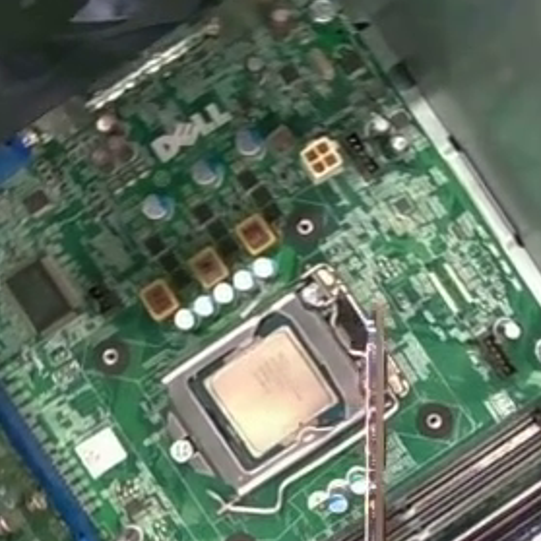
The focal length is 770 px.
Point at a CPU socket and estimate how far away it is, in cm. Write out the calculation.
Pixel: (266, 402)
Edge pixels: (235, 328), (326, 456)
Apparent size = √((326 − 235)² + (456 − 328)²) = 157 px
True size ≈ 5.0 cm
Depth = focal length × true size ÷ apparent size = 770 × 5.0 ÷ 157 = 24.5 cm
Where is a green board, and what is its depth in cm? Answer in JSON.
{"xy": [51, 262], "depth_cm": 24.8}
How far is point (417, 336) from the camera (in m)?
0.250
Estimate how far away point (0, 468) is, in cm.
21.9
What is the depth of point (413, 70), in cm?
25.4
